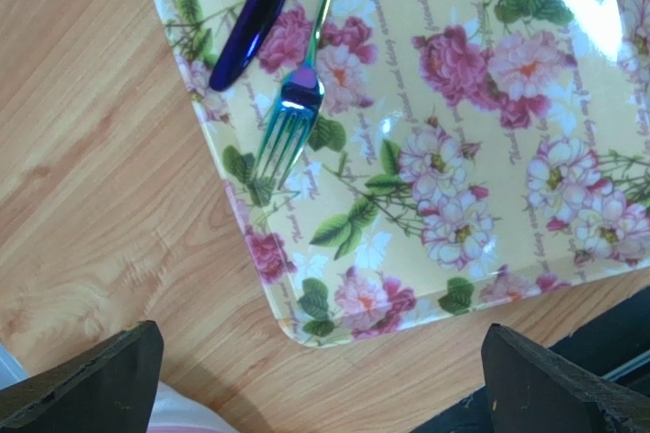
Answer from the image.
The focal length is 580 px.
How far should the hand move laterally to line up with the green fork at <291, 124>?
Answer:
left: 18 mm
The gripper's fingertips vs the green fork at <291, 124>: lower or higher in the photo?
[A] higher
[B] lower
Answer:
B
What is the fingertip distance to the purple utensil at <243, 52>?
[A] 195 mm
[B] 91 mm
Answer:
A
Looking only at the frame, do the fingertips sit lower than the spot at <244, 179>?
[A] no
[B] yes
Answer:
B
